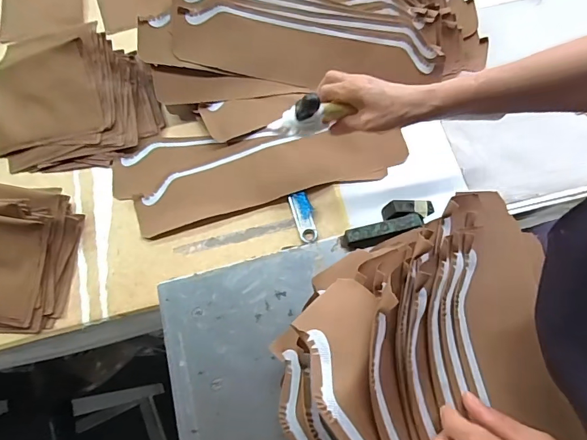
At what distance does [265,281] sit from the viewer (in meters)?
0.447

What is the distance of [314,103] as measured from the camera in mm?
464

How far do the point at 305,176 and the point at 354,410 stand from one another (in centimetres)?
36.8

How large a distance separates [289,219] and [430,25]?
0.369 meters

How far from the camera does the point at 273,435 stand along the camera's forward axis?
0.400 meters

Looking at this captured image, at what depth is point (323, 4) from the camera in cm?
64.4

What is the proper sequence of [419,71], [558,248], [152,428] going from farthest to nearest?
1. [152,428]
2. [419,71]
3. [558,248]

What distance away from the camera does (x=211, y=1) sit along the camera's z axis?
2.030 ft

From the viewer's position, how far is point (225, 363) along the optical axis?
42.3cm

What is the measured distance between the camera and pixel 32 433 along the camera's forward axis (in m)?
0.866

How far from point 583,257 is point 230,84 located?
0.531 metres

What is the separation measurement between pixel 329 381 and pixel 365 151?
390 mm

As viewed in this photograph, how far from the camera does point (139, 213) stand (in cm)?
61.2

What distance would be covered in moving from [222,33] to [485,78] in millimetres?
401

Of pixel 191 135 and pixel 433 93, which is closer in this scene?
pixel 433 93

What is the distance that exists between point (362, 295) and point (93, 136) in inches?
19.92

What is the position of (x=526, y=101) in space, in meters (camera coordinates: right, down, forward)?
(0.232, -0.119, 0.407)

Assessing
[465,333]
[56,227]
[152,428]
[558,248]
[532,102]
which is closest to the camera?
[558,248]

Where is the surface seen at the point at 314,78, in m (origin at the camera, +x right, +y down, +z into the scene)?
(0.033, -0.226, 0.662)

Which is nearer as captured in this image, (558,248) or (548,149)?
(558,248)

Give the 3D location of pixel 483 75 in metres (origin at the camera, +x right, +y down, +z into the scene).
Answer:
(0.189, -0.144, 0.405)

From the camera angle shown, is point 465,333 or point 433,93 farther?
point 433,93

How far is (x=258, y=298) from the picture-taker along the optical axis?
44.2 cm
